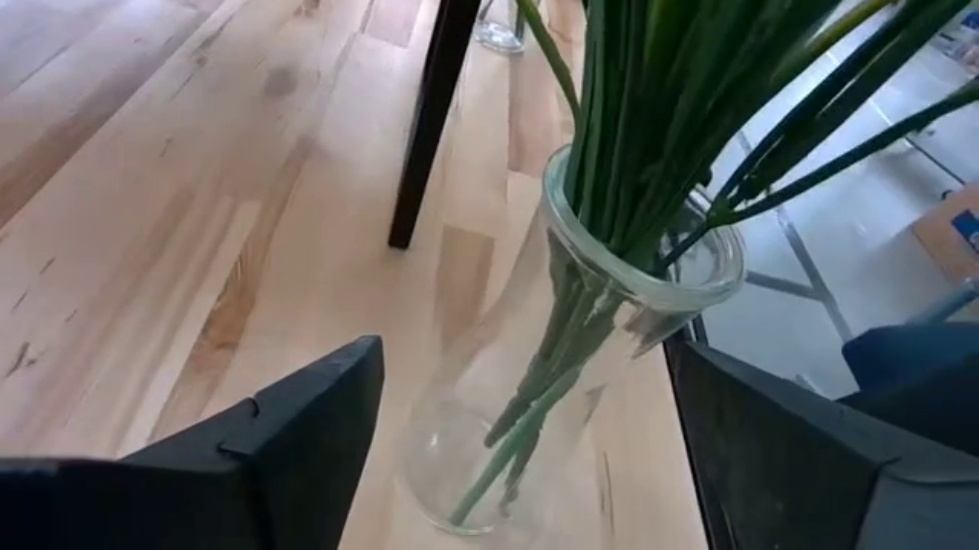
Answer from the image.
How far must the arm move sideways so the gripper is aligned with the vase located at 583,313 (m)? 0.010 metres to the right, more or less.
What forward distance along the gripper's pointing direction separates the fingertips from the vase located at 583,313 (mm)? Something like 5 millimetres.
